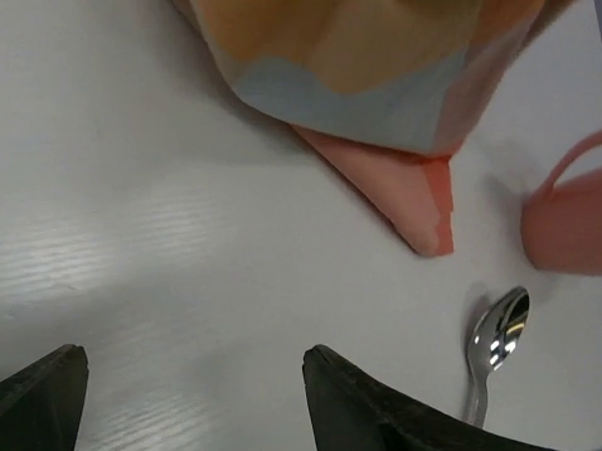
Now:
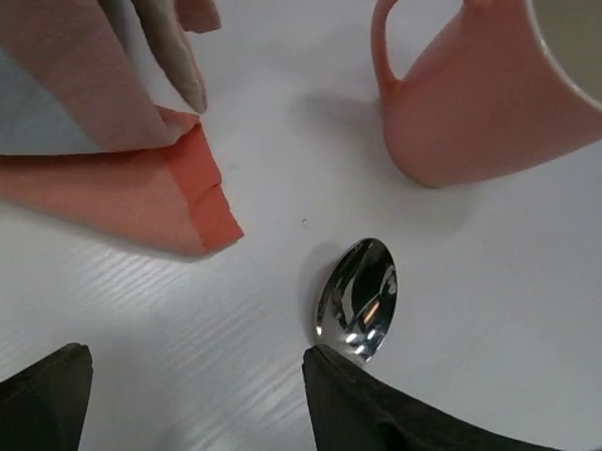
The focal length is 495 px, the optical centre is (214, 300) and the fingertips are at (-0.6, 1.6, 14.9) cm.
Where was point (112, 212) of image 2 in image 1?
[398, 204]
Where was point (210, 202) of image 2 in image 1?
[446, 221]
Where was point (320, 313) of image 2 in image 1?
[480, 326]
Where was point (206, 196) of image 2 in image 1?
[444, 216]
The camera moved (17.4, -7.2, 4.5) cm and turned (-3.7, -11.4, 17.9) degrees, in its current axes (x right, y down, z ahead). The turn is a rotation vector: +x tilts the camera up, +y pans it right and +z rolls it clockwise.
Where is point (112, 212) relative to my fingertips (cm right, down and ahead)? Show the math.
Same point in image 1: (398, 204)
Lens distortion: small
Corrected for the turn = (398, 204) rotated by (3.7, 11.4, -17.9) degrees = (474, 85)
Disparity in x = 474 − 112 = 362 px
Pixels from centre = 474 − 214 = 260 px
Depth = (focal length × move right − pixels from centre × move ahead) ÷ disparity = (495 × 17.4 − 260 × 4.5) ÷ 362 = (8613 − 1170) ÷ 362 = 7443 ÷ 362 = 20.6 cm
Right of the camera = (x − centre x) × depth ÷ focal length = (112 − 214) × 20.6 ÷ 495 = -4.2 cm
Down from the camera = (y − centre y) × depth ÷ focal length = (212 − 300) × 20.6 ÷ 495 = -3.7 cm
Offset = (right, down, depth) − fingertips = (-4.2, -3.7, 20.6) − (-0.6, 1.6, 14.9) = (-3.6, -5.3, 5.7) cm
Between the fingers? no
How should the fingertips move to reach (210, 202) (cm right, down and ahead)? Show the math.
Same point in image 1: (446, 221)
Lens distortion: small
Corrected for the turn = (446, 221) rotated by (3.7, 11.4, -17.9) degrees = (536, 83)
Disparity in x = 536 − 210 = 326 px
Pixels from centre = 536 − 214 = 322 px
Depth = (focal length × move right − pixels from centre × move ahead) ÷ disparity = (495 × 17.4 − 322 × 4.5) ÷ 326 = (8613 − 1449) ÷ 326 = 7164 ÷ 326 = 22.0 cm
Right of the camera = (x − centre x) × depth ÷ focal length = (210 − 214) × 22.0 ÷ 495 = -0.2 cm
Down from the camera = (y − centre y) × depth ÷ focal length = (202 − 300) × 22.0 ÷ 495 = -4.4 cm
Offset = (right, down, depth) − fingertips = (-0.2, -4.4, 22.0) − (-0.6, 1.6, 14.9) = (0.4, -6.0, 7.1) cm
Between the fingers? no
